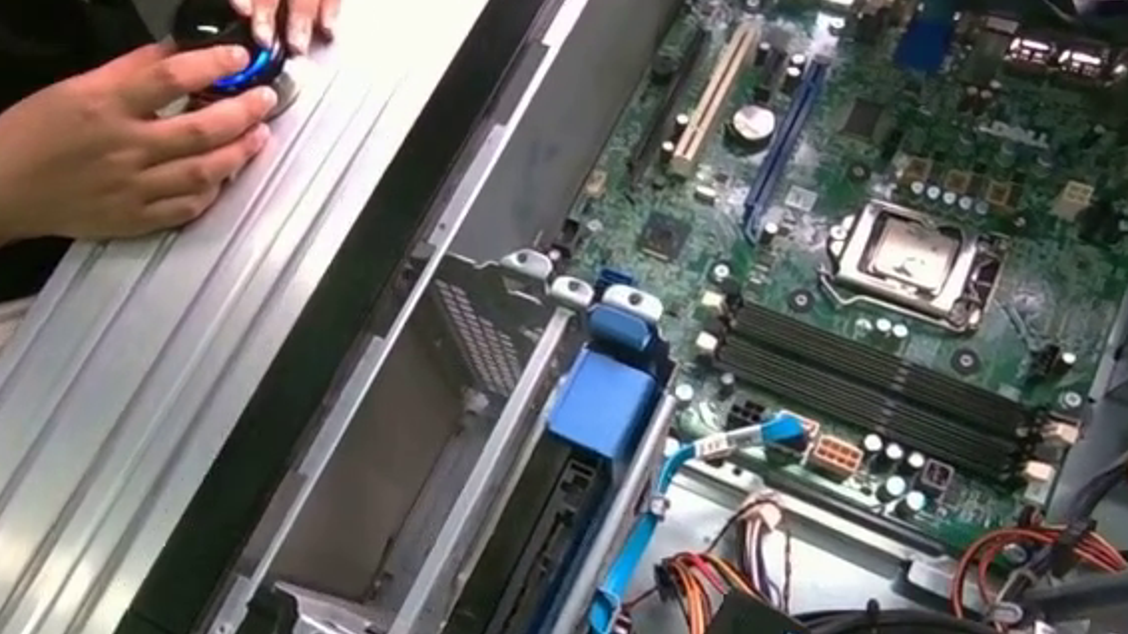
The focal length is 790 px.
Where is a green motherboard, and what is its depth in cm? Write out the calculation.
Pixel: (931, 244)
Edge pixels: (622, 117), (1107, 342)
Size in pixels = √((1107 - 622)² + (342 - 117)²) = 535 px
Real size ≈ 24.7 cm
Distance = focal length · real size / size in pixels = 790 · 24.7 / 535 = 36.5 cm
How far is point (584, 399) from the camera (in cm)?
22.1
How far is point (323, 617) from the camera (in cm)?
23.0
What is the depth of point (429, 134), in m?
0.236
